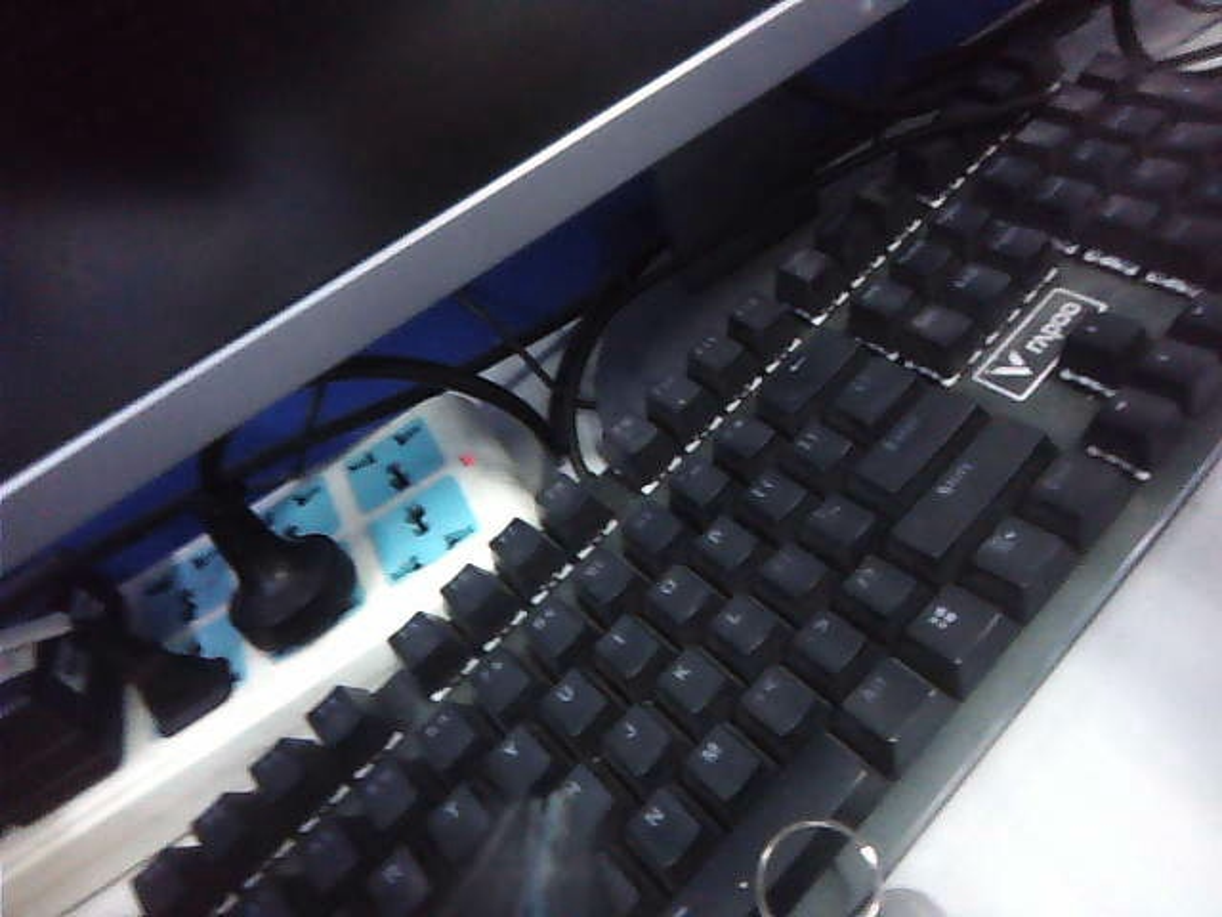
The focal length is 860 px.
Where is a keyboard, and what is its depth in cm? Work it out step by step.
Position in the image: (888, 488)
Endpoints: (612, 424), (959, 779)
Span in the image = sqrt((959 - 612)^2 + (779 - 424)^2) = 496 px
Actual span ≈ 13.2 cm
Distance from the camera = focal length * actual span / span in the image = 860 * 13.2 / 496 = 22.9 cm
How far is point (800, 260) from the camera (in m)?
0.279
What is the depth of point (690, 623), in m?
0.220
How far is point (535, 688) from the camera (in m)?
0.222
